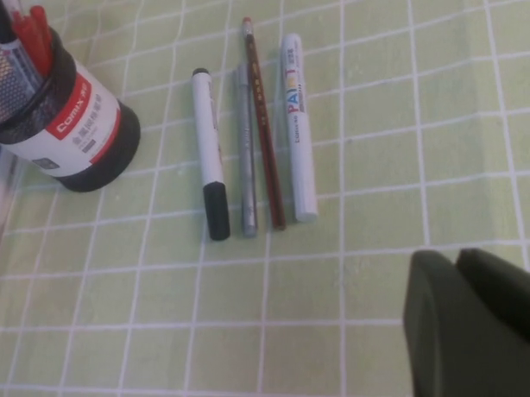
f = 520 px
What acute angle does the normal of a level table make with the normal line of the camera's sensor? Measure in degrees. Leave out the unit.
34
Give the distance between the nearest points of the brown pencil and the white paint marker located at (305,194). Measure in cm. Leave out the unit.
1.0
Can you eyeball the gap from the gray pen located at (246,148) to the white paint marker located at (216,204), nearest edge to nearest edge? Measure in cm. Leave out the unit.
1.0
